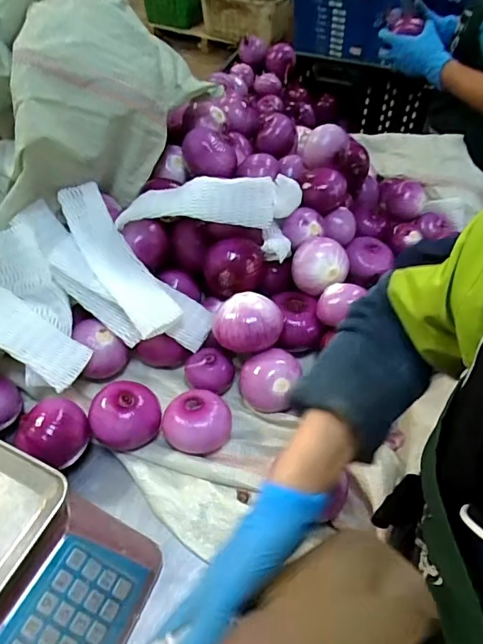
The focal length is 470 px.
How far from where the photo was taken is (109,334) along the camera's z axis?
0.666 m

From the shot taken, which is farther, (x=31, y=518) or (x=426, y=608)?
(x=31, y=518)

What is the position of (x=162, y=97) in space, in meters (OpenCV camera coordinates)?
(-0.120, -0.340, 0.710)

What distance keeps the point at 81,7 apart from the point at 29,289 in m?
0.369

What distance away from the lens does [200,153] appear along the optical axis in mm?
706

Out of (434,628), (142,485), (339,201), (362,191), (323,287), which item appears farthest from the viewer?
(362,191)

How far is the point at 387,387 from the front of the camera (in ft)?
1.303

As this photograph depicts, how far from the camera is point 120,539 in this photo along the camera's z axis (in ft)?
1.731

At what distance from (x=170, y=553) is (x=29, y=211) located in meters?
0.470

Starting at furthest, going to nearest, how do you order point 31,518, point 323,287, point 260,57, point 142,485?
point 260,57 → point 323,287 → point 142,485 → point 31,518

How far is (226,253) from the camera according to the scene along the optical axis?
67.9 cm

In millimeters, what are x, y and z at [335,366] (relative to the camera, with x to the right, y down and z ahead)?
(82, 39, 408)

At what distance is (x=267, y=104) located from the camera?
131.9 centimetres

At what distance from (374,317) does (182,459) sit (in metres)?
0.320

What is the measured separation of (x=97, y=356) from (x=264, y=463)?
0.273 meters

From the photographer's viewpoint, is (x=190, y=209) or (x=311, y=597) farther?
(x=190, y=209)

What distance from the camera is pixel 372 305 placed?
1.421 ft

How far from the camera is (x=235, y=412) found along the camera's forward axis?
66.8 centimetres

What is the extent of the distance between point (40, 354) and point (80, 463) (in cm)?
15.4

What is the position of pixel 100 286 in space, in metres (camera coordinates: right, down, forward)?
(-0.195, -0.049, 0.653)

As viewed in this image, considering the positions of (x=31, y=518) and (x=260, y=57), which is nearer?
(x=31, y=518)

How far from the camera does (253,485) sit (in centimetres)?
58.7

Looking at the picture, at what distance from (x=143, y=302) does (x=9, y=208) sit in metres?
0.218
